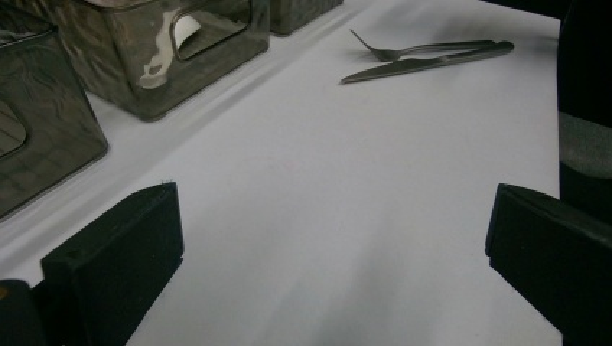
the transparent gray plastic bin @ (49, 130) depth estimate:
16.2 centimeters.
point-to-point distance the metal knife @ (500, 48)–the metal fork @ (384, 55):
14.0 centimeters.
